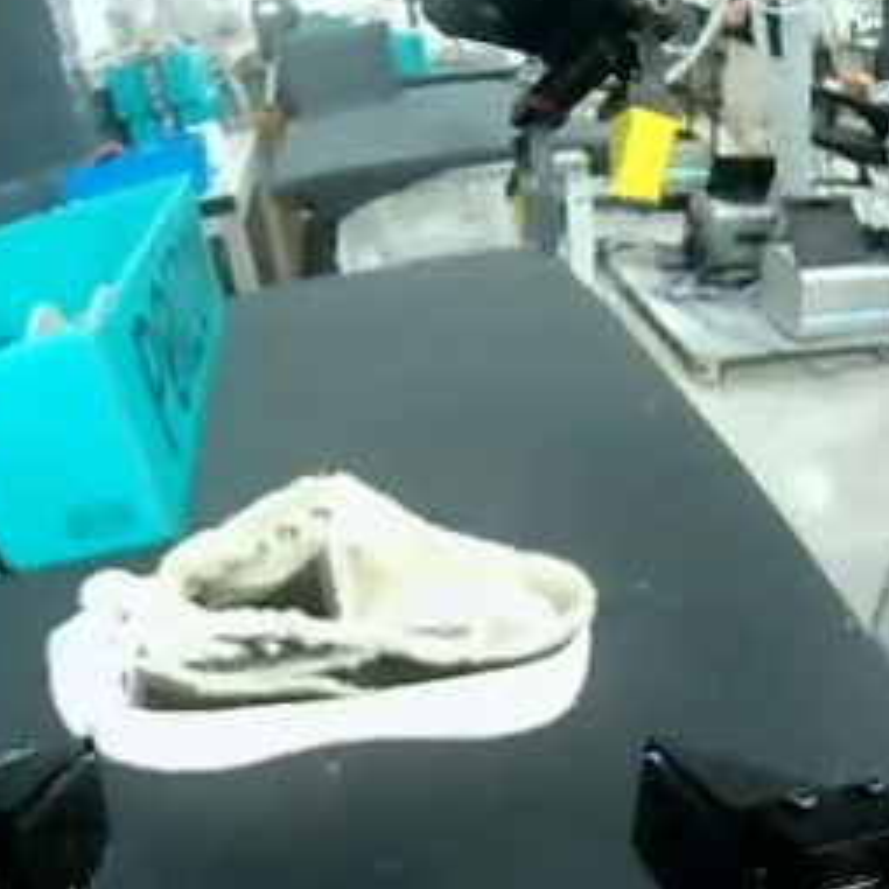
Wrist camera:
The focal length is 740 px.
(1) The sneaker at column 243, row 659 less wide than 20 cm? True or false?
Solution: true
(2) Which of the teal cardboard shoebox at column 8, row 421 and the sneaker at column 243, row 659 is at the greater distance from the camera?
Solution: the teal cardboard shoebox
